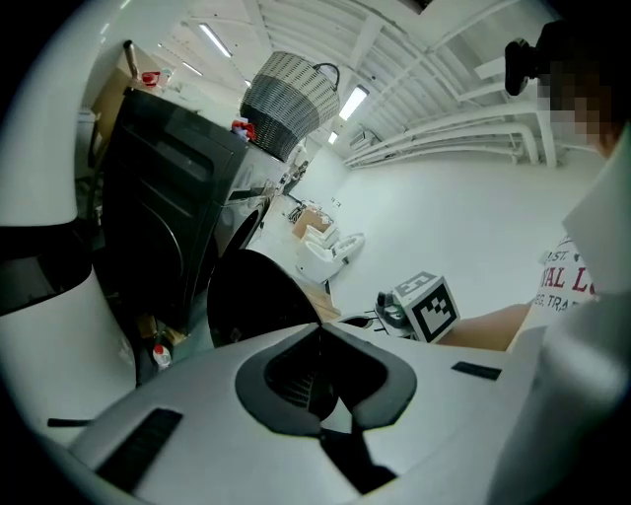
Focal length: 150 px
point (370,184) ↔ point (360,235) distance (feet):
5.5
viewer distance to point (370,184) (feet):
10.1
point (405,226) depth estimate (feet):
5.3
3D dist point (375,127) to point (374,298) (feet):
10.7
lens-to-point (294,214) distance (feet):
12.0
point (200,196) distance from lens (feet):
0.8
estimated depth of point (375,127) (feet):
8.0
